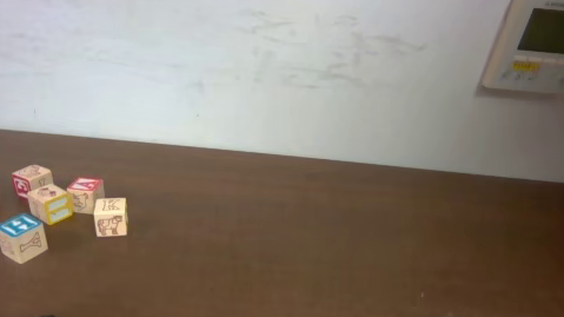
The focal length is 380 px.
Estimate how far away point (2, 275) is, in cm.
34.2
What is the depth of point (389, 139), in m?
0.615
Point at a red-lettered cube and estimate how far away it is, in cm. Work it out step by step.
Position in the image: (86, 187)
Opposite edges: (85, 178), (85, 212)
Size in the image = 212 - 178 = 34 px
Physical size ~ 3.9 cm
Depth = focal length * physical size / size in the image = 380 * 3.9 / 34 = 43.6 cm
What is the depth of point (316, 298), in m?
0.351
